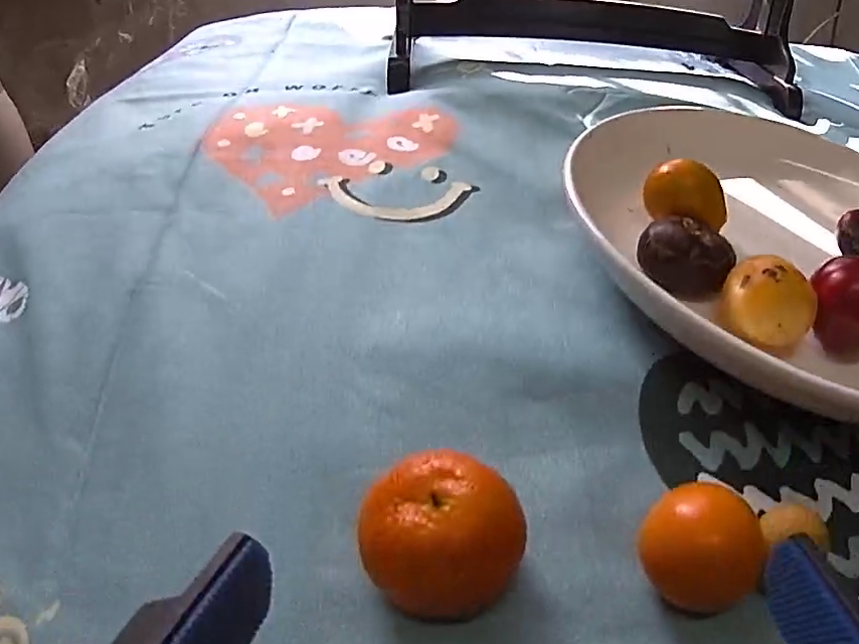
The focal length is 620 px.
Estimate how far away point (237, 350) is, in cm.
21.6
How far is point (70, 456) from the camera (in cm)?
17.3
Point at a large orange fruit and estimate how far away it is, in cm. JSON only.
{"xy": [441, 529], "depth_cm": 14.4}
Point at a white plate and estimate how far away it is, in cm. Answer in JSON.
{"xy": [793, 184], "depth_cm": 35.4}
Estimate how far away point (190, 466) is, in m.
0.180
